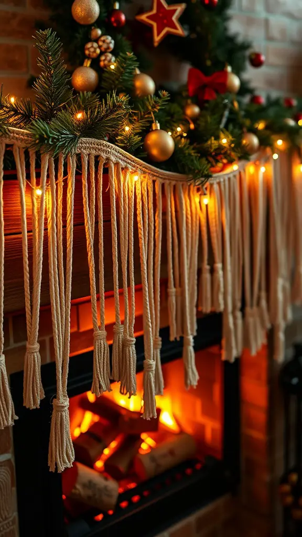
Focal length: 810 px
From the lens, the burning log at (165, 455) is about 6.6 ft away.
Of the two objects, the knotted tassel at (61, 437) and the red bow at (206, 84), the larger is the knotted tassel.
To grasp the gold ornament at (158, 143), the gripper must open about 0.2 ft.
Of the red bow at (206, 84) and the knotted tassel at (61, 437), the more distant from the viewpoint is the red bow.
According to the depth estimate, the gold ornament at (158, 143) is 5.2 ft from the camera.
